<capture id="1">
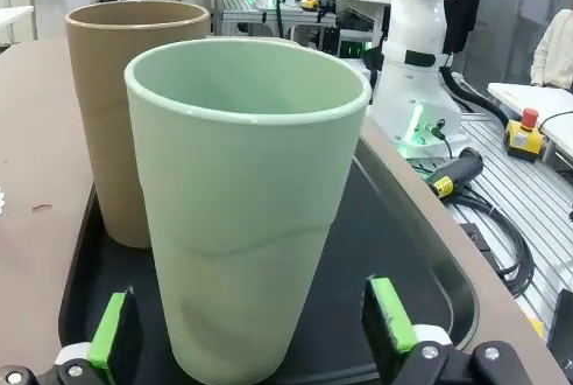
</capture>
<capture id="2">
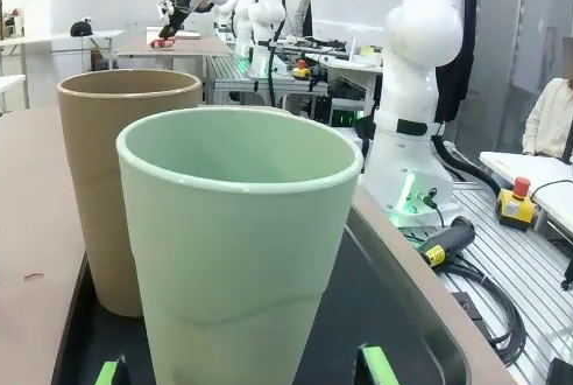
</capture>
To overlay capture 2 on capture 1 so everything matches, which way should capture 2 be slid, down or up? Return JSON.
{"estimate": "up"}
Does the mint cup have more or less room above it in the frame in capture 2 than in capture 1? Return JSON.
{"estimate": "more"}
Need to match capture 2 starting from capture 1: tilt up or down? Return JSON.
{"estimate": "up"}
